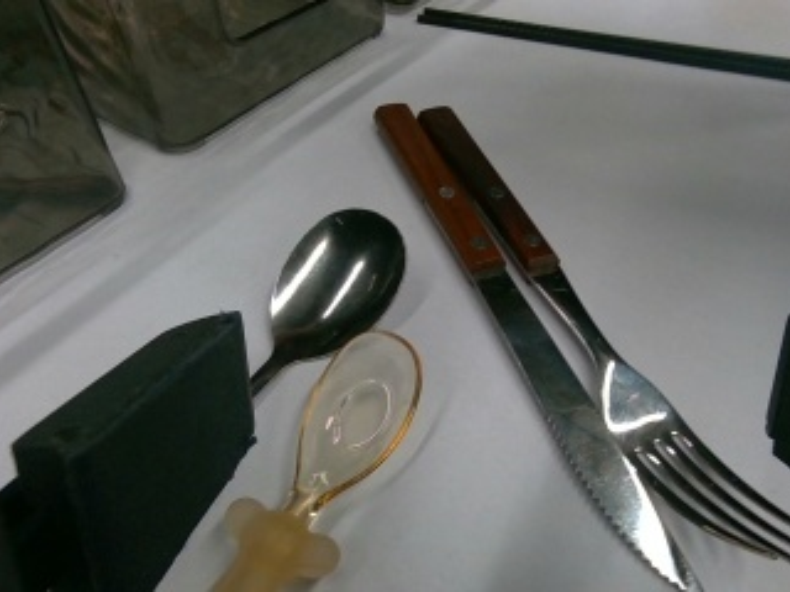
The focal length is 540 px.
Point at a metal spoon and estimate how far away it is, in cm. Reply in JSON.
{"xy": [341, 270], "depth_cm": 16.2}
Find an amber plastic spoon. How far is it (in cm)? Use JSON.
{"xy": [351, 413], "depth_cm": 14.7}
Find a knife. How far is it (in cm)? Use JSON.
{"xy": [519, 334], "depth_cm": 16.6}
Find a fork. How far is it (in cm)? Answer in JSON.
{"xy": [648, 418], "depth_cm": 15.4}
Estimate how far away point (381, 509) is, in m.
0.13
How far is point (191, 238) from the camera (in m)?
0.18
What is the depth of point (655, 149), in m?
0.25
